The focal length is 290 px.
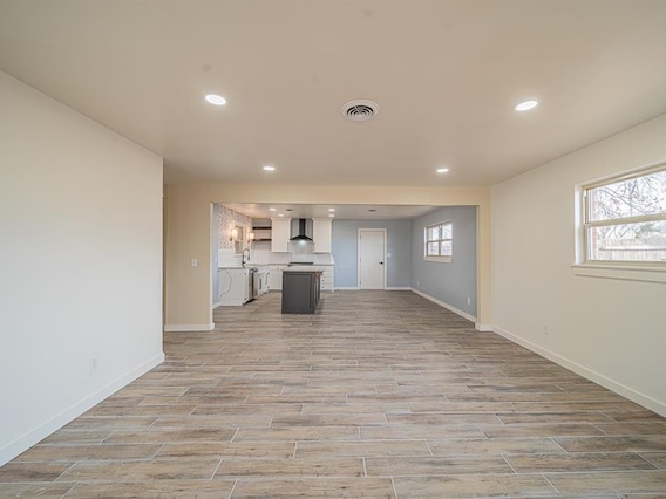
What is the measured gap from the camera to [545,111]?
7.09 feet

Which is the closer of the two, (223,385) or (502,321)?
(223,385)

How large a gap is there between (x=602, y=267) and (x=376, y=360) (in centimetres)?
253

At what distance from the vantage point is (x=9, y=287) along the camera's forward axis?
73.4 inches

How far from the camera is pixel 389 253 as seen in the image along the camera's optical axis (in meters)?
9.67

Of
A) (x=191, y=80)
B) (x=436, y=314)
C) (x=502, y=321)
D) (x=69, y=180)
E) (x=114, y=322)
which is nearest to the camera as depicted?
(x=191, y=80)

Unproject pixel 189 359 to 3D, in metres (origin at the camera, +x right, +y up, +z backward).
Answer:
(-1.74, -1.34, -3.55)

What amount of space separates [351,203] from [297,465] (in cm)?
367

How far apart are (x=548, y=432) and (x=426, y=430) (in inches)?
35.0

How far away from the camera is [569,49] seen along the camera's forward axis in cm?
149

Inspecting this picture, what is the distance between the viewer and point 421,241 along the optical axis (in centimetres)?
858

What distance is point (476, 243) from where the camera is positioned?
505 centimetres

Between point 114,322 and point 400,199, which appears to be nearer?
point 114,322

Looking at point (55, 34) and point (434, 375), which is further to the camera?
point (434, 375)

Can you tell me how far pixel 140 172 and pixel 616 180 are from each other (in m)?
4.83

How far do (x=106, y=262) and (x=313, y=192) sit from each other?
2878 mm

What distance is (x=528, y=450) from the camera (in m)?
1.88

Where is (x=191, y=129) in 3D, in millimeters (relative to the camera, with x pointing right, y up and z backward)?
(-1264, 1080, -2621)

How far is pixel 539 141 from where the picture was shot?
2.76 metres

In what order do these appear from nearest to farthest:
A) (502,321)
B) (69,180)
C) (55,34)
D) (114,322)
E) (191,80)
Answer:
(55,34) → (191,80) → (69,180) → (114,322) → (502,321)

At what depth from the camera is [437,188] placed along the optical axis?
4768 millimetres

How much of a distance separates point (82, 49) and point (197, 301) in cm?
379

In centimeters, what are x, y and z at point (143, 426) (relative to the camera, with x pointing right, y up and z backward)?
(-142, -134, -220)
